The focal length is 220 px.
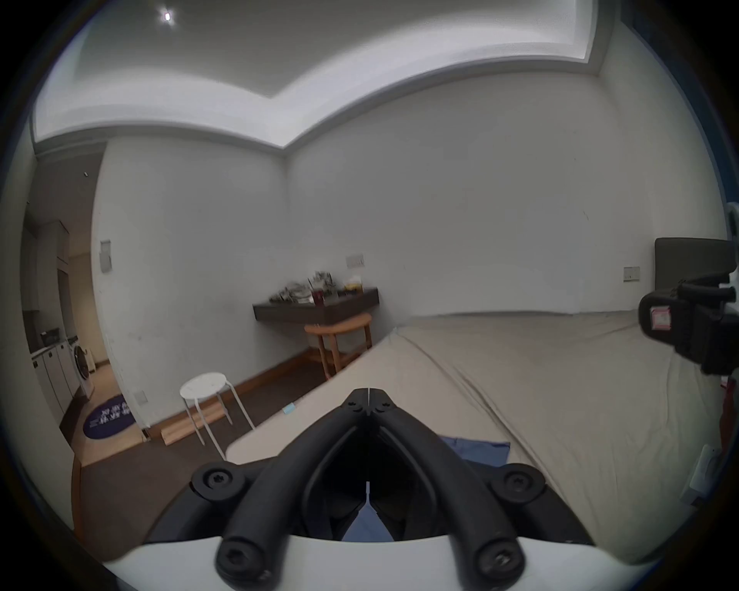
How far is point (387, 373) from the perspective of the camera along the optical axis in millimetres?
882

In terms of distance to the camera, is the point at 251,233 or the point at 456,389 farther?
the point at 251,233

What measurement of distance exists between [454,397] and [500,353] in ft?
1.266

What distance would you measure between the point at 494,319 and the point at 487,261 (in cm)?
38.7

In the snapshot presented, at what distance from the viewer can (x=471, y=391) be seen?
645mm

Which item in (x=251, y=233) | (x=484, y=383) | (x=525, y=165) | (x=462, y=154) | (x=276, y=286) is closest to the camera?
(x=484, y=383)

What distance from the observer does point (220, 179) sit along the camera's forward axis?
4.832 ft

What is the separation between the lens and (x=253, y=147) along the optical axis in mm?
1689

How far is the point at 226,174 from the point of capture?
4.961 ft

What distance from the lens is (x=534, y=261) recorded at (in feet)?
3.798

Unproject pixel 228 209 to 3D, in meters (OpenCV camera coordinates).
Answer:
(-1.243, -0.764, 1.576)

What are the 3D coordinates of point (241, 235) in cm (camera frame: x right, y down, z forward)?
(-114.7, -54.8, 169.5)

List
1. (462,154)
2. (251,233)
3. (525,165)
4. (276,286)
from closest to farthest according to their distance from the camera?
(525,165), (462,154), (251,233), (276,286)

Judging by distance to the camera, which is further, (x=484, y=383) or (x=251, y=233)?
(x=251, y=233)

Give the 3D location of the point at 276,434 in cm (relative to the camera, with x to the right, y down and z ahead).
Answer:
(-29.2, 43.0, 55.5)

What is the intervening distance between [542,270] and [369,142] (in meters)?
1.652

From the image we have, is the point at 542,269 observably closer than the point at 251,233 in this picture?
Yes

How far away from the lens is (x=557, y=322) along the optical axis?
0.995 m

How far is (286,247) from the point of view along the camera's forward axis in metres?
2.118

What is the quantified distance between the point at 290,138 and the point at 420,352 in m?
2.446

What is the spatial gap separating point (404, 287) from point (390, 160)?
3.365 ft

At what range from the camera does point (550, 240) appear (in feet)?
3.516

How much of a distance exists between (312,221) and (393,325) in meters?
1.259
